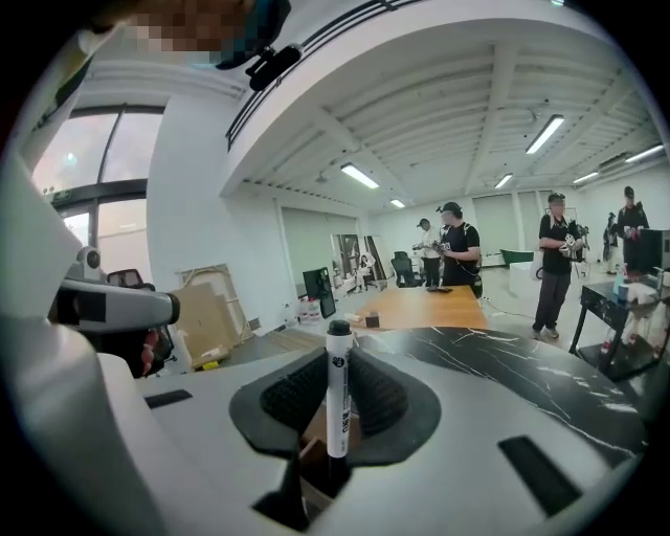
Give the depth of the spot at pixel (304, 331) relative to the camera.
Approximately 2.91 m.
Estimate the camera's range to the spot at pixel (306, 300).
The spot at pixel (306, 300) sits about 3.44 m away.
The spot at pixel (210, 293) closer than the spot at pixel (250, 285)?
Yep.
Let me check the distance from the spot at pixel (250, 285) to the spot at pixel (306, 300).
approx 1.23 m
